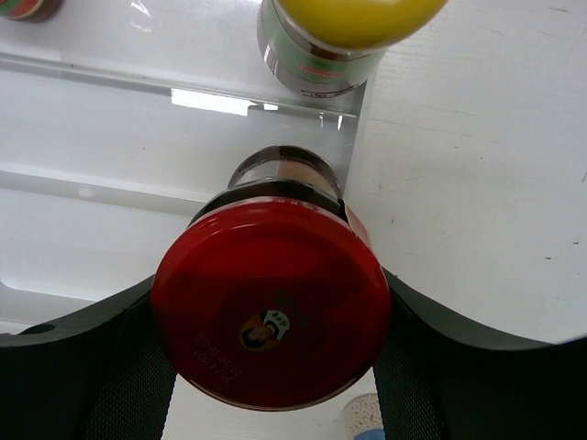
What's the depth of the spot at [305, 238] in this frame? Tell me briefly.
The estimated depth of the spot at [305, 238] from the camera is 0.090m.
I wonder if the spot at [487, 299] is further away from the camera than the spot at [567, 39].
Yes.
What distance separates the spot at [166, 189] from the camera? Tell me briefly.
The spot at [166, 189] lies at roughly 0.262m from the camera.
